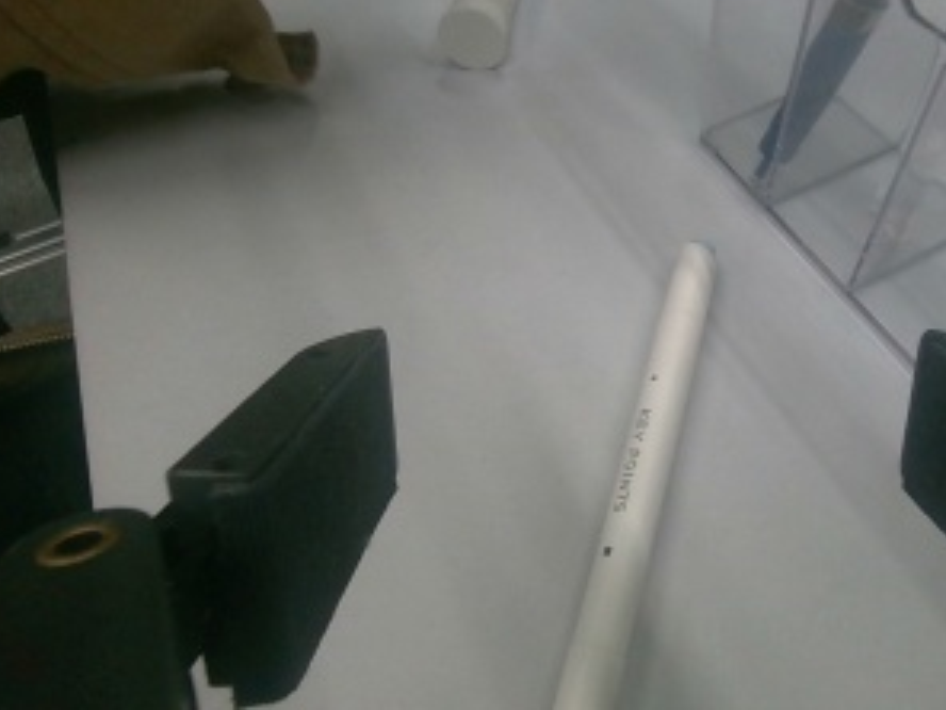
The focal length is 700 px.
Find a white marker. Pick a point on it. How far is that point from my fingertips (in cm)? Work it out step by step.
Where the fingertips would meet: pixel (629, 366), depth ≈ 11.2 cm
White marker: pixel (477, 17), depth ≈ 26.4 cm
Ahead = object depth − fingertip depth = 26.4 − 11.2 = 15.2 cm
Right of the fingertips ≈ -4.6 cm
Down from the fingertips ≈ -12.4 cm
Straight-line distance = √(ahead² + right² + down²) = √(15.2² + (-4.6)² + (-12.4)²) = 20.1 cm
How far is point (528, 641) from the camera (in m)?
0.160
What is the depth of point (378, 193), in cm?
24.4
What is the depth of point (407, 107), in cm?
27.0
